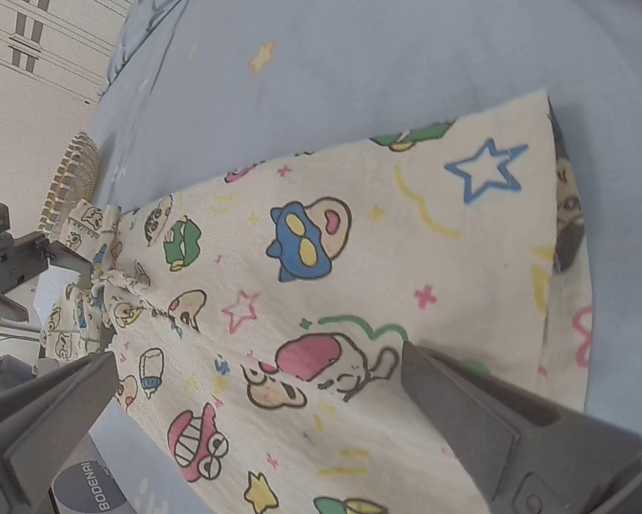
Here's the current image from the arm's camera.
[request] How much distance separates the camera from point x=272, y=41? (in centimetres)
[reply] 23.6 cm
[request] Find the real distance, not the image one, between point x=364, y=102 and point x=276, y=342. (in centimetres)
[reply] 13.5 cm
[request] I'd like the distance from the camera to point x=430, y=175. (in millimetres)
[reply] 117 mm
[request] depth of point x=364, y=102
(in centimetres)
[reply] 16.1 cm
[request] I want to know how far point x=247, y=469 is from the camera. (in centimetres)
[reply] 14.6 cm
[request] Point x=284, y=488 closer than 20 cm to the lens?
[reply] yes
